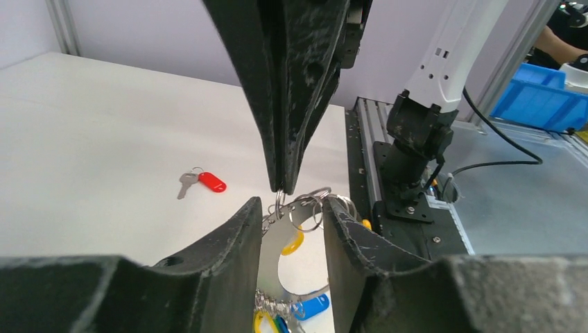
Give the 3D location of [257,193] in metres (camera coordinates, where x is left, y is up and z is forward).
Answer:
(0.056, -0.035, 0.433)

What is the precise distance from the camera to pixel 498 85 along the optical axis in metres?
0.686

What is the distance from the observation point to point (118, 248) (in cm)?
32.8

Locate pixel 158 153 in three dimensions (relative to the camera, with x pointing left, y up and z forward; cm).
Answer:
(21.6, 2.4, 46.7)

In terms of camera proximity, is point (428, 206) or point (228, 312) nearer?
point (228, 312)

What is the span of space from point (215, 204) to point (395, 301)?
37.5 cm

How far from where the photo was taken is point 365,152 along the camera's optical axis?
0.578 m

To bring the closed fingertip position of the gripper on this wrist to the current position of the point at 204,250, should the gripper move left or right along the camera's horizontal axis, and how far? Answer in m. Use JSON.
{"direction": "left", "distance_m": 0.023}

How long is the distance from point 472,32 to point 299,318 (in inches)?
14.42

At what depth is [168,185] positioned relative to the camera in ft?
1.365

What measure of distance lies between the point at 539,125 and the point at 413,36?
0.451 meters

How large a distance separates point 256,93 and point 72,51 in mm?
849

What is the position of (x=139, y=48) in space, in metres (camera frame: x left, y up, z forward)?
(0.388, 0.297, 0.731)

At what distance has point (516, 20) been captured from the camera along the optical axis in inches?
24.38

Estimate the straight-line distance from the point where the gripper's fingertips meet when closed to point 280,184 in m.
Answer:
0.025

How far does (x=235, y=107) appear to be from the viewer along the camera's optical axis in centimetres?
62.4

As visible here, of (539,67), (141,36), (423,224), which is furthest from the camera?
(539,67)

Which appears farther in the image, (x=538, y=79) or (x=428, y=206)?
(x=538, y=79)

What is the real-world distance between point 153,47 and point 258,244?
0.761m

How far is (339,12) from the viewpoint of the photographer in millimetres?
104

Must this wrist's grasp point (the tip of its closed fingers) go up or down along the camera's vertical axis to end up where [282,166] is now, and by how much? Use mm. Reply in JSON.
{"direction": "up", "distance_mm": 18}

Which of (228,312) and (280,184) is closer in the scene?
(228,312)

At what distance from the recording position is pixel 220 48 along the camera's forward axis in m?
0.714

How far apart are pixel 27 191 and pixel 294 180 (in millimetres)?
388

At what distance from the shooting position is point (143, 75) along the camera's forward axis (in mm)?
672

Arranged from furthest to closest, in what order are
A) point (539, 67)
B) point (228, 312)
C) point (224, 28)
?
point (539, 67)
point (224, 28)
point (228, 312)

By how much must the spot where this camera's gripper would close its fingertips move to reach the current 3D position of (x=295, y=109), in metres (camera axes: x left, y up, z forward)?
(-0.001, 0.045, -0.011)
